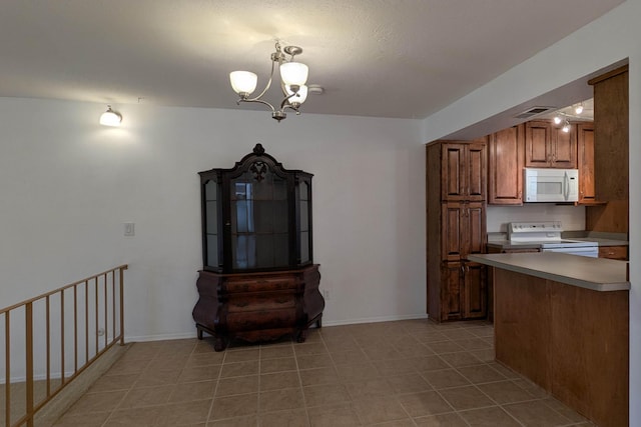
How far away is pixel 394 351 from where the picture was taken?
10.3ft

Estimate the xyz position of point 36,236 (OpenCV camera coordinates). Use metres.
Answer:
(-2.66, 0.22, 3.25)

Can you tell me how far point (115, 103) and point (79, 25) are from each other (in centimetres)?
153

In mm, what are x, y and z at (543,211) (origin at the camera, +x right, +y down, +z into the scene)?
(2959, -27, 4605)

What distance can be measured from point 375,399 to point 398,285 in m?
1.80

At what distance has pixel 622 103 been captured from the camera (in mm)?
1902

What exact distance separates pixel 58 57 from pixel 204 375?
8.34 ft

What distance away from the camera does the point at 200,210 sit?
3564 mm

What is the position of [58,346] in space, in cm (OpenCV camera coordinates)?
(-251, 128, 333)

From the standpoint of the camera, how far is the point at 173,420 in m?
2.16

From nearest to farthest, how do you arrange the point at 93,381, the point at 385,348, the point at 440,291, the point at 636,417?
1. the point at 636,417
2. the point at 93,381
3. the point at 385,348
4. the point at 440,291

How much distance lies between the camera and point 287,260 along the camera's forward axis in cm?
340

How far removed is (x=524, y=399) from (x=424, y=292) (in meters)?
1.79

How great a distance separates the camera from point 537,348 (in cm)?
248

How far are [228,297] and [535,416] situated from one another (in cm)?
247

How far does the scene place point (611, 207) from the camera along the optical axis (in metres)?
4.54

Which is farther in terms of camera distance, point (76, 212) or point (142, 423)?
point (76, 212)

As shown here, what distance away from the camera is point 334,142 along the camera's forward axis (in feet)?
12.6

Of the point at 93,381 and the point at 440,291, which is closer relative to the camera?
the point at 93,381

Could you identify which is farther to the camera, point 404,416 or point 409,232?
point 409,232

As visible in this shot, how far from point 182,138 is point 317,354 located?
249cm

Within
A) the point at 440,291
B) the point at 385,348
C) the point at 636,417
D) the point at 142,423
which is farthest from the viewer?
the point at 440,291

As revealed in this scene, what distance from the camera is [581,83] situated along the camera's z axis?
2146 millimetres
